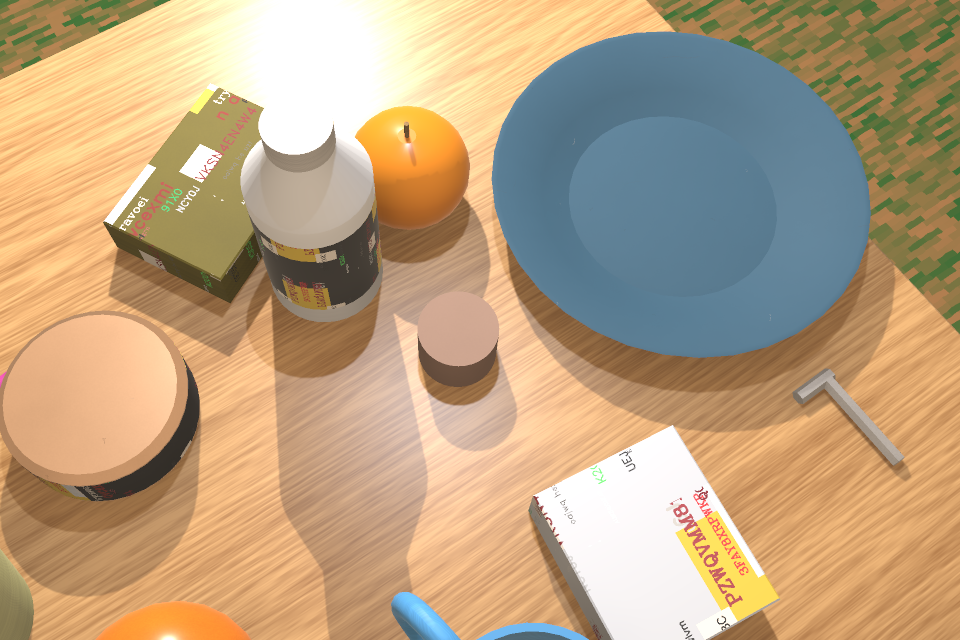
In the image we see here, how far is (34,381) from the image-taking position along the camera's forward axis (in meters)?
0.468

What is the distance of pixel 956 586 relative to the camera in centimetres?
48.1

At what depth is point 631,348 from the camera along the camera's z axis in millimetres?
525

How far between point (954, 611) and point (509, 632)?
23.6 cm

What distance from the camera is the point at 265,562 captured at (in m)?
0.473

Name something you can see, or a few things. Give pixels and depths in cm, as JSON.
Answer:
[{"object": "cylinder", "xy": [457, 338], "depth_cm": 49.3}, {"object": "box", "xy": [651, 546], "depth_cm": 45.4}]

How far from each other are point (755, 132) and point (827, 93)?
908 millimetres

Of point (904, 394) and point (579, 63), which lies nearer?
point (904, 394)

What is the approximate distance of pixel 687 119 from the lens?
0.580m

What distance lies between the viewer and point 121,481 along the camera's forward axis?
0.460 metres

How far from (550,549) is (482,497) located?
0.040 meters

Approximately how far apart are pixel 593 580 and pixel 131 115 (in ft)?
1.160

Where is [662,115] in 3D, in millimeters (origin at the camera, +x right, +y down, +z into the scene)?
(102, -115, 580)

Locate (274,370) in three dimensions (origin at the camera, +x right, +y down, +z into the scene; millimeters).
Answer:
(-102, 25, 512)

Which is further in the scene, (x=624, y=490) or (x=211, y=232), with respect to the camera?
(x=211, y=232)

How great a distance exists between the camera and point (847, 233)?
0.533 metres

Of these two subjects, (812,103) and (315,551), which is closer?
(315,551)

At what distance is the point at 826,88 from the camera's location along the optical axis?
1.403 meters
